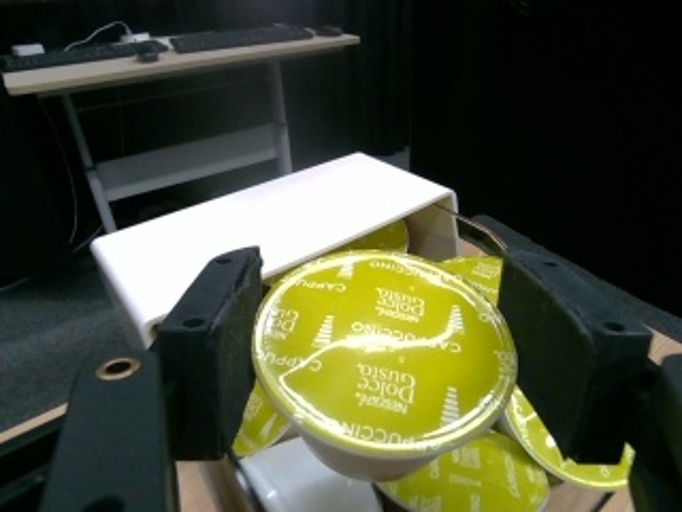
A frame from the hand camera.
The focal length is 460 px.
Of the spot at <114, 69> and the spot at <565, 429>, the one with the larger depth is the spot at <114, 69>.
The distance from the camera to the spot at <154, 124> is 65.8 inches.
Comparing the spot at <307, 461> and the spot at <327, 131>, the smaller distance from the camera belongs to the spot at <307, 461>.
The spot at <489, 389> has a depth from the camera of 3.2 inches.
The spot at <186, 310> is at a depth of 2.9 inches.
